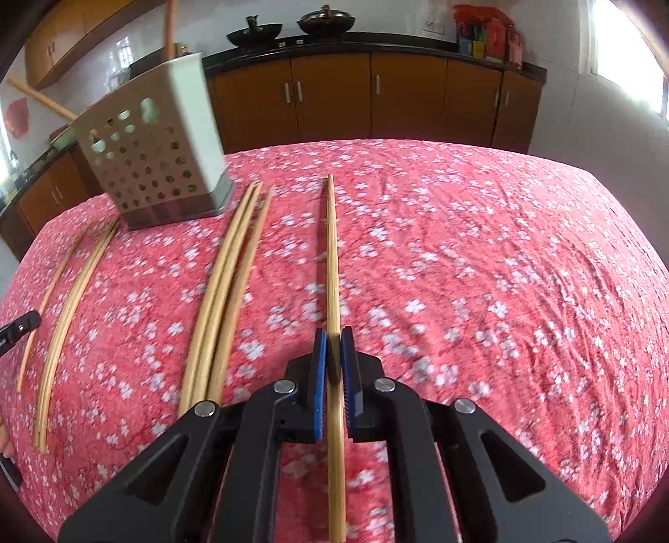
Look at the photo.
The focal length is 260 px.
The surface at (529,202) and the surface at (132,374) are 37.2 centimetres apart.
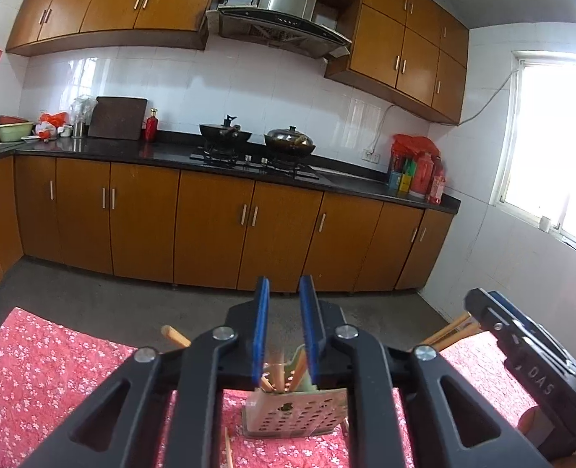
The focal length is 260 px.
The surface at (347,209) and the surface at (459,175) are 109.4 centimetres apart.
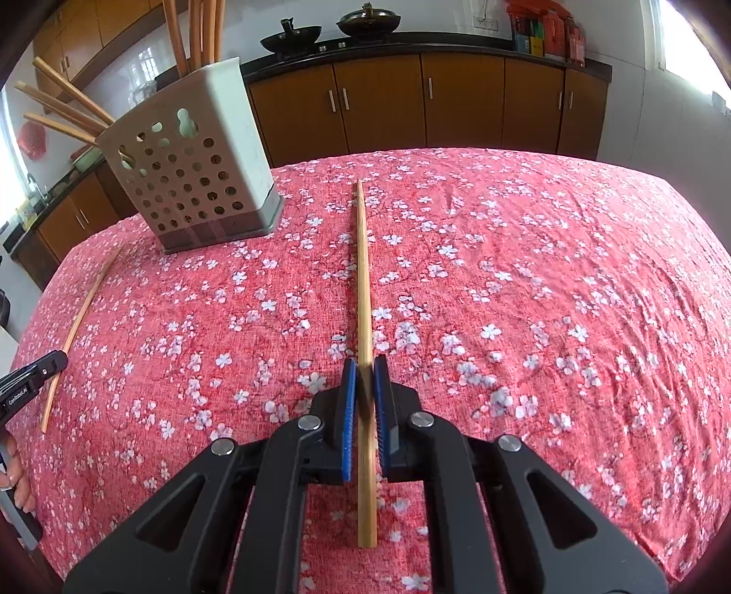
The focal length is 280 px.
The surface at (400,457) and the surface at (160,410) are 14.4 centimetres apart.
